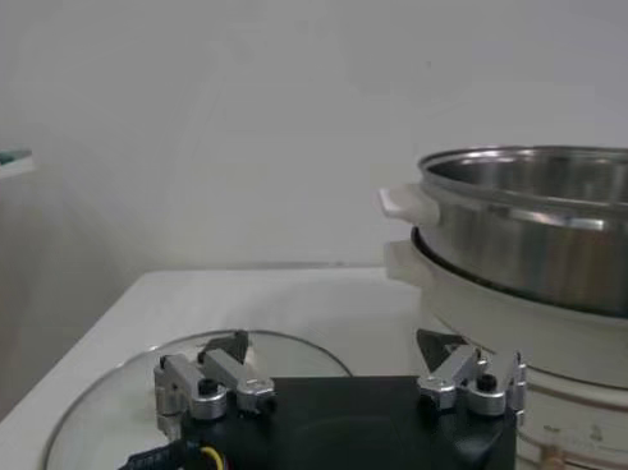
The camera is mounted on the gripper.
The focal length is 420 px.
Which would the camera see as farther away: the cover at pixel <117, 396> or pixel <372, 235>?
Pixel <372, 235>

is the steamer at pixel <577, 243> behind pixel <482, 162> depth-wise
No

distance from camera to pixel <259, 46>? No need to be exact.
24 in

Could you estimate how far pixel <335, 147> is from the camera? No need to be exact.
26 in

